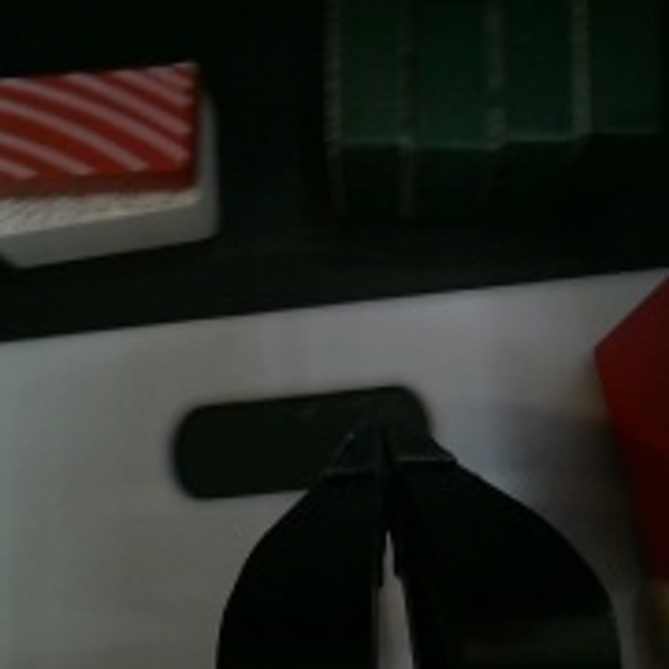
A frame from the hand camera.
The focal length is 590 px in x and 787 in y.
(1) Locate the white sheet with one point. Don't guess: give "can't see it" if it isn't shown.
Solution: x=65, y=611
(2) The dark green block seen at x=496, y=72 is how far from the camera in centimeters? Don't guess: give "can't see it" if it isn't shown.
Solution: The dark green block seen at x=496, y=72 sits 16.8 centimeters from the camera.
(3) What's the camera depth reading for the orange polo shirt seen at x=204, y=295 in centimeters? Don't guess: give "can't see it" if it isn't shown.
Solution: can't see it
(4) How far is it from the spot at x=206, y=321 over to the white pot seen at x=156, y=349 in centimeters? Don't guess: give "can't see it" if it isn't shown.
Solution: can't see it
(5) Quick one: depth of the spot at x=600, y=131 in centimeters?
Solution: The depth of the spot at x=600, y=131 is 16.2 centimeters.
(6) Locate a red-striped block with one point. Don't guess: give "can't see it" if it isn't shown.
Solution: x=79, y=135
